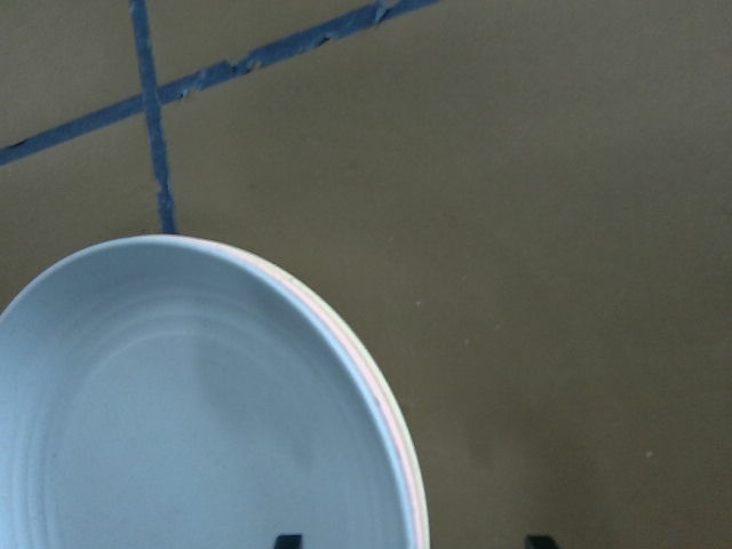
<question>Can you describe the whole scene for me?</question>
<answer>A stack of round, smooth dishes sits at the lower left on a plain brown surface, with the top one pale blue-grey and pinkish and cream rims showing beneath it. Two worn blue strips cross near the upper left, and two small dark tips poke in at the bottom edge. The rest of the surface is mostly bare, with a few tiny pale specks.</answer>
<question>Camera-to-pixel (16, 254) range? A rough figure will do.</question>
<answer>30cm</answer>
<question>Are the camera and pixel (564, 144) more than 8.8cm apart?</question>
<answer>yes</answer>
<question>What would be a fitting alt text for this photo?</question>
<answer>Round, shallow dishes stacked on a flat surface near crossing strips of tape.</answer>
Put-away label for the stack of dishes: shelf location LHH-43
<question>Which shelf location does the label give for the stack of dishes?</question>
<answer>The label gives shelf location LHH-43.</answer>
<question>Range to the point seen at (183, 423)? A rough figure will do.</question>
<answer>23cm</answer>
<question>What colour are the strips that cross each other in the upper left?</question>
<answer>The crossing strips are blue.</answer>
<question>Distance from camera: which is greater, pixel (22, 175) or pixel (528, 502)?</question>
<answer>pixel (22, 175)</answer>
